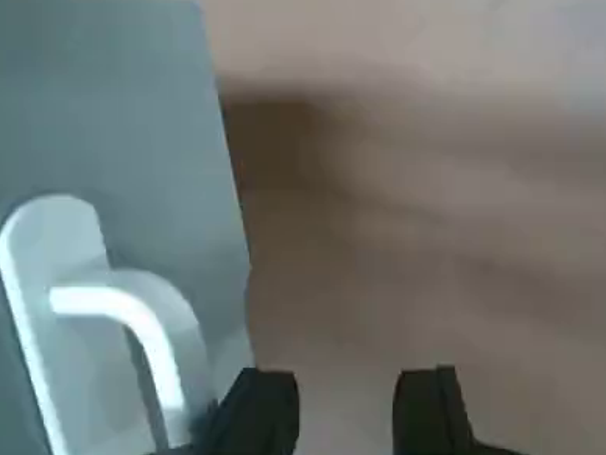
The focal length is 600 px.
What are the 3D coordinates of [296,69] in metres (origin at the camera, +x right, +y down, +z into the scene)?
(-0.003, -0.100, 0.381)

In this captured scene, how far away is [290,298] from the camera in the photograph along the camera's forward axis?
1.420 feet

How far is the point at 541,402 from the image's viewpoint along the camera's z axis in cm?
37.7

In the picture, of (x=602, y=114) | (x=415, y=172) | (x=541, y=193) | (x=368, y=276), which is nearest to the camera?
(x=602, y=114)

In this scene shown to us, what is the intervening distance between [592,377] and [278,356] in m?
0.219

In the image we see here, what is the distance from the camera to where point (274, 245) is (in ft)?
1.395

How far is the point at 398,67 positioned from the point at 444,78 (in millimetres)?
29

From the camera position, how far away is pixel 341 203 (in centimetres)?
39.4

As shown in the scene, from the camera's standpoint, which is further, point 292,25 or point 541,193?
point 292,25

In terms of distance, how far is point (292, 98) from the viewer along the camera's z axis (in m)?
0.388

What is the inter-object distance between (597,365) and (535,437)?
6.8 cm

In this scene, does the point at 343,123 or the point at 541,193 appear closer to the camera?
the point at 541,193

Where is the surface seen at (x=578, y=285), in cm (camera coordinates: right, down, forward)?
(16.5, 3.5, 34.5)

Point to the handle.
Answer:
(116, 324)

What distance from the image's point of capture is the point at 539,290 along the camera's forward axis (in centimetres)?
35.6

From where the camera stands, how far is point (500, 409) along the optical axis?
0.390 metres

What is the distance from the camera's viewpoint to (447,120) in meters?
0.350

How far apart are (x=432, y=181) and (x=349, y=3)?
0.118m
